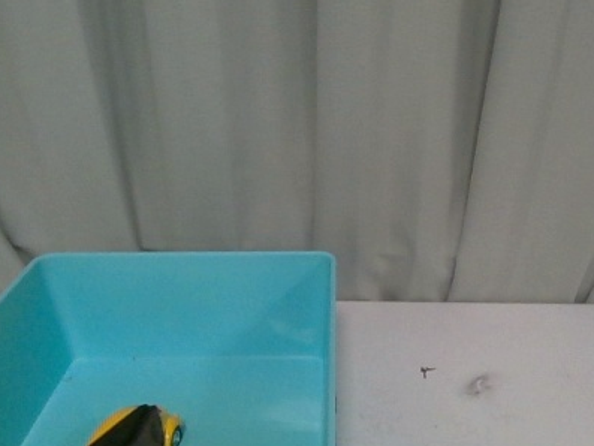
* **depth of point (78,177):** 53.5cm
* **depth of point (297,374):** 50.2cm
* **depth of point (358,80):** 47.8cm
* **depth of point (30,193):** 56.7cm
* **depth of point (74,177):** 53.5cm
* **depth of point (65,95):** 49.7cm
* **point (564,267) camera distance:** 55.9cm
